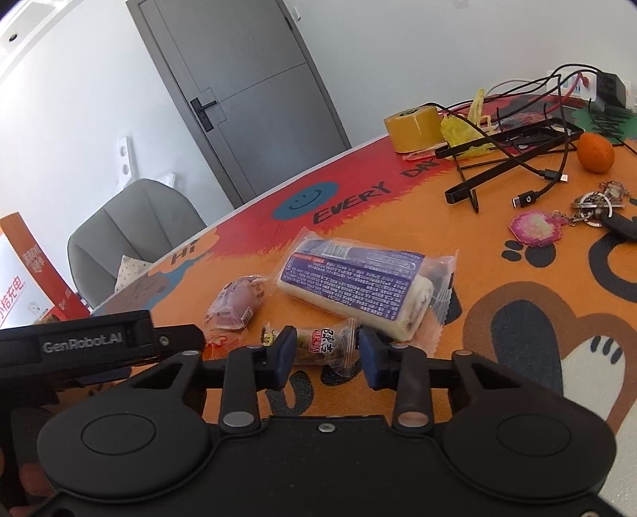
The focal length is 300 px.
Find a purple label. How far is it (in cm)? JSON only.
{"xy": [370, 280], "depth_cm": 17.1}
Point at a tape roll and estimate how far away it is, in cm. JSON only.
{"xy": [414, 130], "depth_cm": 36.1}
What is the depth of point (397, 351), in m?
0.096
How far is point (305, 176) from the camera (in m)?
0.481
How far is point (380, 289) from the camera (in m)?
0.164
